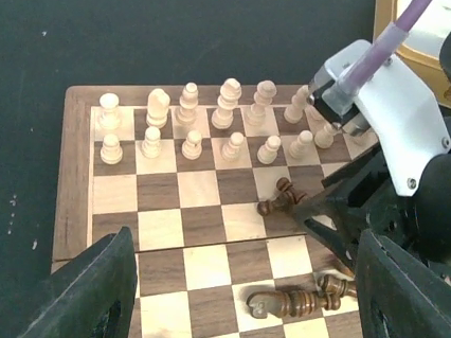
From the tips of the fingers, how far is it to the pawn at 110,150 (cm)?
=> 23.3
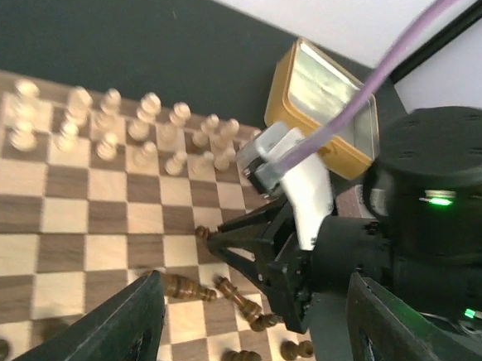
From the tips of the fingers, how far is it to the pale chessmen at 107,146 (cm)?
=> 23.1
